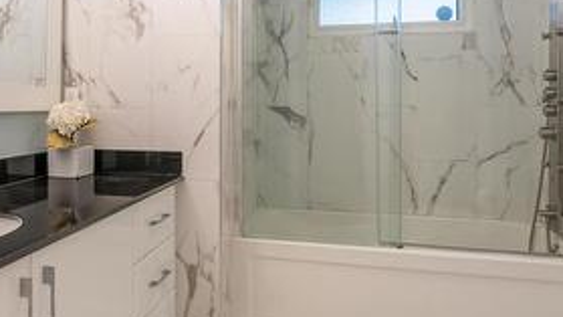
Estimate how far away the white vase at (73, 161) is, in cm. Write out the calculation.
Edges: (47, 161), (94, 161)
Real size ~ 19.2 cm
Size in pixels = 94 - 47 = 47 px
Focal length ~ 470 px
Distance from the camera = focal length * real size / size in pixels = 470 * 19.2 / 47 = 192.0 cm
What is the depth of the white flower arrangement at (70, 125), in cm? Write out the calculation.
Edges: (66, 101), (66, 149)
Real size ~ 19.0 cm
Size in pixels = 149 - 101 = 48 px
Distance from the camera = focal length * real size / size in pixels = 470 * 19.0 / 48 = 186.0 cm
